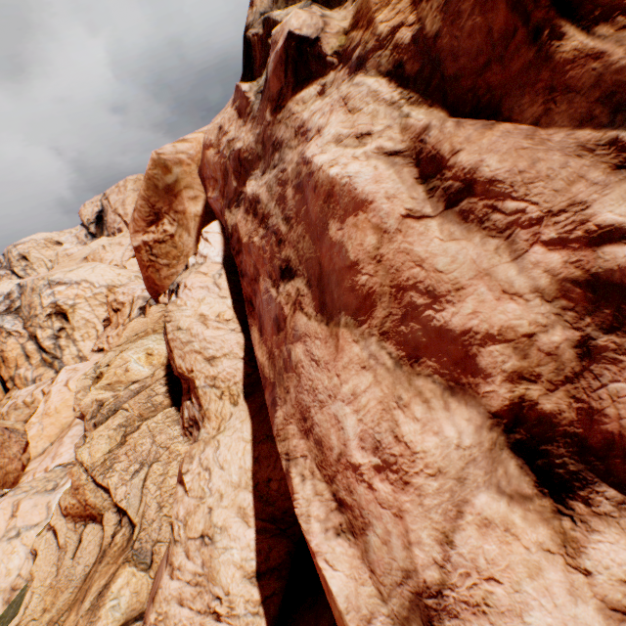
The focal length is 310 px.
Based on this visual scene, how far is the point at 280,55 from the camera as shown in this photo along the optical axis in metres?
3.13

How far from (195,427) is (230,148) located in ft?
12.8

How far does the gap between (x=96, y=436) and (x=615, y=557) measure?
592cm

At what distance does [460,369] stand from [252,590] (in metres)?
3.05

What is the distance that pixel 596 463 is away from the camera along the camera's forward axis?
1.27 m

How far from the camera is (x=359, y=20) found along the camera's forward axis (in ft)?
8.46

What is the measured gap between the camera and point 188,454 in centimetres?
355

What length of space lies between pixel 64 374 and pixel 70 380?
5.07ft

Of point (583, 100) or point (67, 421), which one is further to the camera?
point (67, 421)

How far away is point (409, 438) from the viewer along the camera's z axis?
1.61 m

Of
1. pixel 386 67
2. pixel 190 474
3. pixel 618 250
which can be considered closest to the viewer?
pixel 618 250

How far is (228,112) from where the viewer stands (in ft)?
15.2

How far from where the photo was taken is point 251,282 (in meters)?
3.61

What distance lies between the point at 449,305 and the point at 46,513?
11033 millimetres

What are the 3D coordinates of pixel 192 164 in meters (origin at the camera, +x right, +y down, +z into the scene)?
(-2.39, -2.94, 6.20)

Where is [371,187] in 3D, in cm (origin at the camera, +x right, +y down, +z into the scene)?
(34, -73, 182)

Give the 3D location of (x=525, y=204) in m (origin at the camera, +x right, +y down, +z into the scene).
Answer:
(0.96, -0.49, 1.41)

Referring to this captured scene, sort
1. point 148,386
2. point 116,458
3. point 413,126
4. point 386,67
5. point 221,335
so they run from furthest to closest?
point 148,386 → point 116,458 → point 221,335 → point 386,67 → point 413,126

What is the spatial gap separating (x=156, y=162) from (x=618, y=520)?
24.9 feet

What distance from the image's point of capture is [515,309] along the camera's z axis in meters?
1.42

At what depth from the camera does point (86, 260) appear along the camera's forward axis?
180 ft

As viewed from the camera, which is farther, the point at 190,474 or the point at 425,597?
the point at 190,474

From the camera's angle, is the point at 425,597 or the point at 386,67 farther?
the point at 386,67
